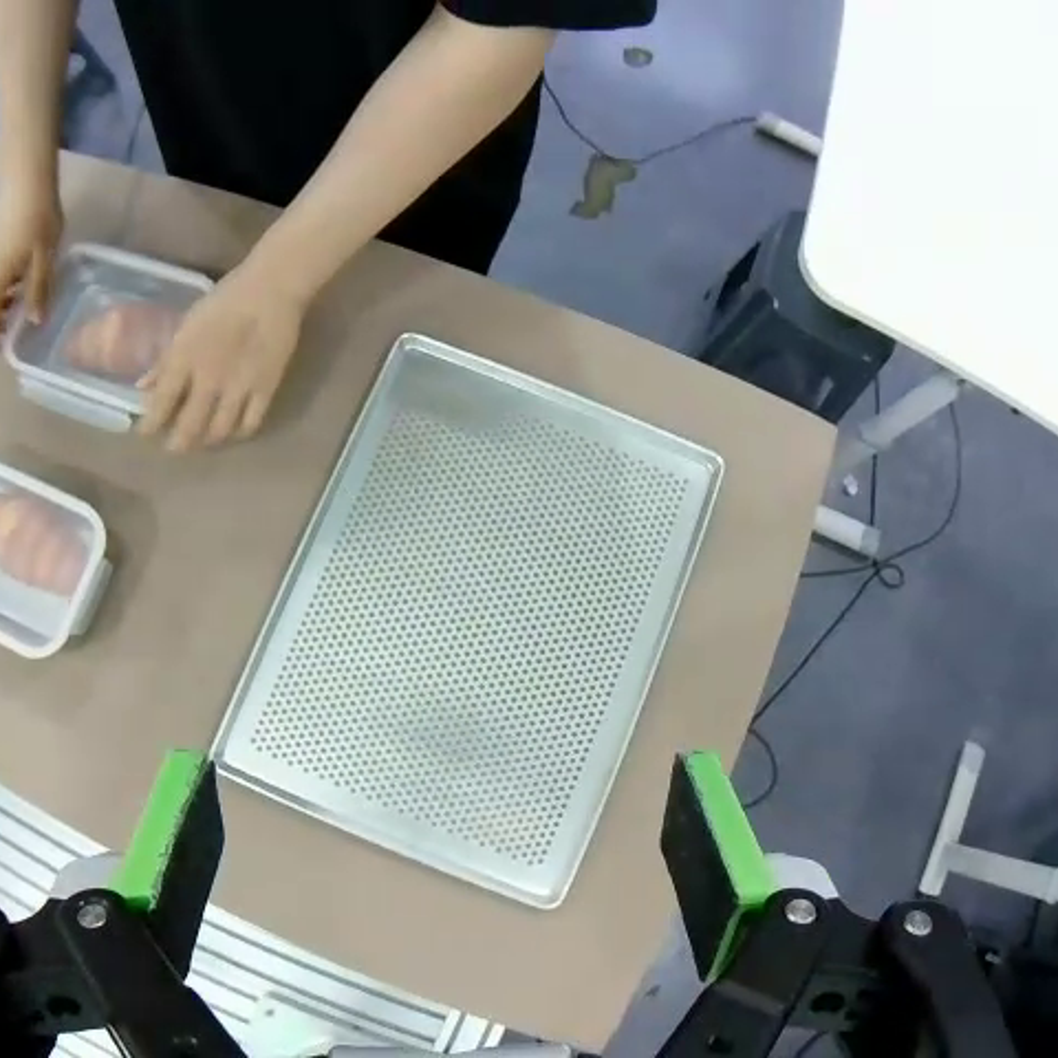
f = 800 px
Any idea how wide the perforated metal tray at 446,682 is in meters? Leave out the unit.
0.308
The perforated metal tray at 446,682 to the bread at 25,534, how far in meters? Leave out the unit.
0.378
